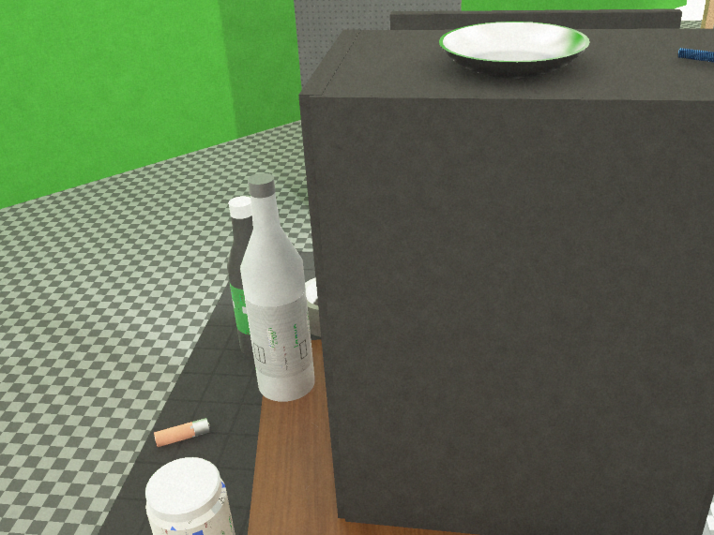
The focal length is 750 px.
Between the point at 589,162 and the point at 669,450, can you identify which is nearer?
the point at 589,162

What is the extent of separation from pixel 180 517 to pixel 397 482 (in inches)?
8.63

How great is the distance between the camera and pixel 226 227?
8.778ft

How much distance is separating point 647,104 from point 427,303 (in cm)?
23.6

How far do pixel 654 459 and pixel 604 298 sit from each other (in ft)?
0.62

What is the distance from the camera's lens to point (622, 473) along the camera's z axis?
2.330 feet

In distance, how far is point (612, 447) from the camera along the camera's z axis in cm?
69.5

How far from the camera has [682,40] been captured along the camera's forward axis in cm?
64.1

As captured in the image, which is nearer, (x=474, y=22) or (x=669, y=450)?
(x=669, y=450)

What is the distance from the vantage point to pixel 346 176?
1.943 feet

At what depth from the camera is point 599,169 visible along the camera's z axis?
1.821ft

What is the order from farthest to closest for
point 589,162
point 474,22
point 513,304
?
point 474,22, point 513,304, point 589,162

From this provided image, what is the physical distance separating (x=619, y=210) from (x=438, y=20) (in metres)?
0.38

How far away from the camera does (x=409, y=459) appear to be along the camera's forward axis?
746 mm

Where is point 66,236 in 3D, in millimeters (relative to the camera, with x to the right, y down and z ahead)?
(-1031, -110, 2675)

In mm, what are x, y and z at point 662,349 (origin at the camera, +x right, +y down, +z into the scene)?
(257, 69, 629)

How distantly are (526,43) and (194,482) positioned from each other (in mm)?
490

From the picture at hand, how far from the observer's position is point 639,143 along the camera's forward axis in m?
0.54

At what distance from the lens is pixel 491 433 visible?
71.0cm

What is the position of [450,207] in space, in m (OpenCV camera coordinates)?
(0.074, -0.047, 0.592)

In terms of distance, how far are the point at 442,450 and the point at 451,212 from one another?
26.2 centimetres

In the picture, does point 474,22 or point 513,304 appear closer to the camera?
point 513,304

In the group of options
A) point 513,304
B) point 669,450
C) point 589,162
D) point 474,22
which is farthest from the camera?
point 474,22
